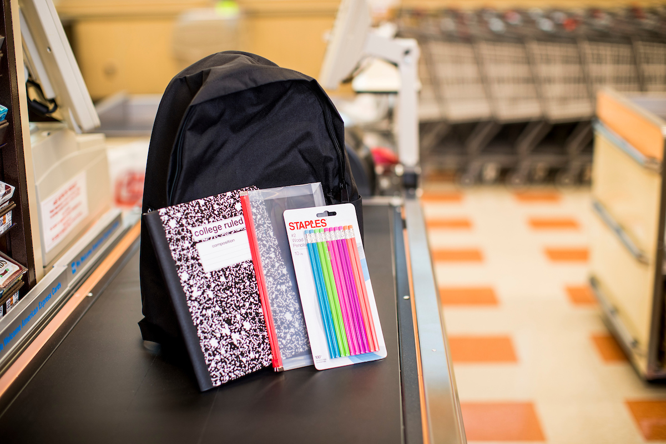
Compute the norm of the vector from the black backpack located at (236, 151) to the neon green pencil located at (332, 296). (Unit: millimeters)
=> About 245 mm.
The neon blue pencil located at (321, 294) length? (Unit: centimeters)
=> I'd put the neon blue pencil located at (321, 294) at 18.1 cm.
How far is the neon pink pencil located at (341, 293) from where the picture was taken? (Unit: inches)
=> The neon pink pencil located at (341, 293) sits about 46.9 in away.
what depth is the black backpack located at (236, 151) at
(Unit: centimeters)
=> About 120.6 cm.
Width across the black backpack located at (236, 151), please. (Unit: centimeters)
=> I'd put it at 33.6 cm.
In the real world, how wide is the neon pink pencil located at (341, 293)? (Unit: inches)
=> Looks like 0.3 in.
